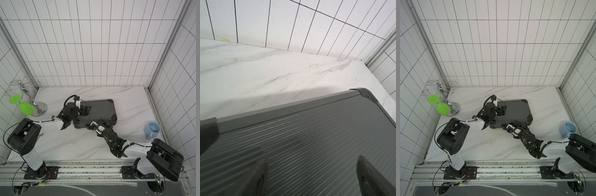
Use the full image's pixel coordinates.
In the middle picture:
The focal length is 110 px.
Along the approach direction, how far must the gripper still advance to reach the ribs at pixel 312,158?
1.0cm

